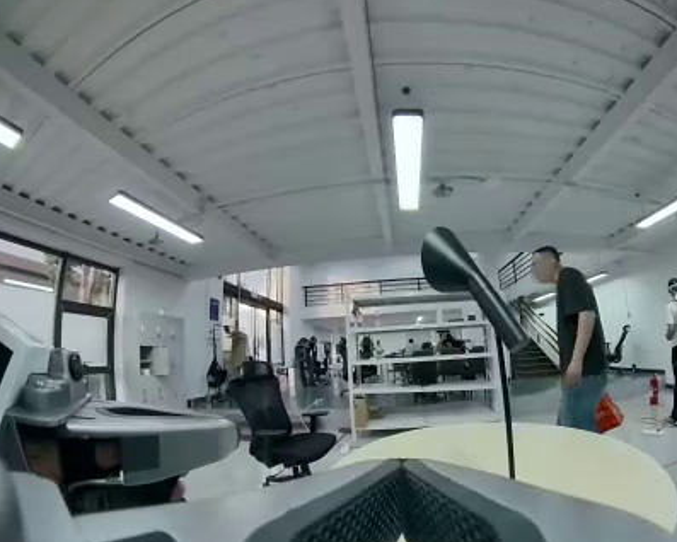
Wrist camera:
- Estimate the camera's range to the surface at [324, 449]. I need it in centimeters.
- 162.2 cm
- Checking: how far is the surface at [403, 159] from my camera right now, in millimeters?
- 1926 mm
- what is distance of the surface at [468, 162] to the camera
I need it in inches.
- 92.9 in
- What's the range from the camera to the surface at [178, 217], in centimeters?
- 337.4 cm
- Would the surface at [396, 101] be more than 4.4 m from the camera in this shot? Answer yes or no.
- No
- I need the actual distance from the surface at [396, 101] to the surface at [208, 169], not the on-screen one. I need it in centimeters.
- 185.7 cm
